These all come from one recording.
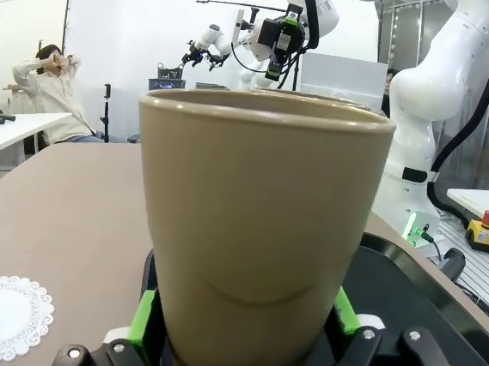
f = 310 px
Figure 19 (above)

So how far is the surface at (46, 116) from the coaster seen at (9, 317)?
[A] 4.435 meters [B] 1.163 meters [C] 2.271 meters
B
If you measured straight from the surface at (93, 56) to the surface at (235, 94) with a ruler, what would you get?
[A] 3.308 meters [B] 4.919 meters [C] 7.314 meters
A
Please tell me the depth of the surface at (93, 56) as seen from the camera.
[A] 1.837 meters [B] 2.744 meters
B
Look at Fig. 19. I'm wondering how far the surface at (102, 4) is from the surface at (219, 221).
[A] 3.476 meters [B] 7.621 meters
A
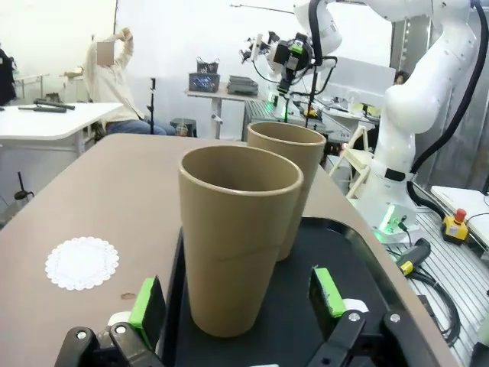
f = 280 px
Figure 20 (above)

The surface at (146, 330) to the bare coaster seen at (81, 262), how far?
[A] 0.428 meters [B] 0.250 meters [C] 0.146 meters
B
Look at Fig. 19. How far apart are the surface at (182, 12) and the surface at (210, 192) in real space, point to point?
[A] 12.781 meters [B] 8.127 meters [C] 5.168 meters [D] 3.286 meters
D
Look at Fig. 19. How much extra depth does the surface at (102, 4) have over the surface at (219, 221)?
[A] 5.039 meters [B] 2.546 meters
B
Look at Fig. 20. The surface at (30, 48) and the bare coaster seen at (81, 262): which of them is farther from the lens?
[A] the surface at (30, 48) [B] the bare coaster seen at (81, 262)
A
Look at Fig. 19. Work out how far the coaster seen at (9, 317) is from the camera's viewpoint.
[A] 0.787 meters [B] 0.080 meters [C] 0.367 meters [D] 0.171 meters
D
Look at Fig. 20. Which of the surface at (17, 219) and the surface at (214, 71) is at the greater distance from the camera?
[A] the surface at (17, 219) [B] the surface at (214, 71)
B
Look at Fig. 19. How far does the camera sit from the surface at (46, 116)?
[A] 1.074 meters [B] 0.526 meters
A
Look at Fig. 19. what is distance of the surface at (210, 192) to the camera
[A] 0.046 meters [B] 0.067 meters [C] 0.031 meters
B
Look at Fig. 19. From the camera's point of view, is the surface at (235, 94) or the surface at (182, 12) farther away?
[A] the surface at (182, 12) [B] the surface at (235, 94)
A
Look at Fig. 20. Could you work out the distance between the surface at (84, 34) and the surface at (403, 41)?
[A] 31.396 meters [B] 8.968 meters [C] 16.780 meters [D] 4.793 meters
D
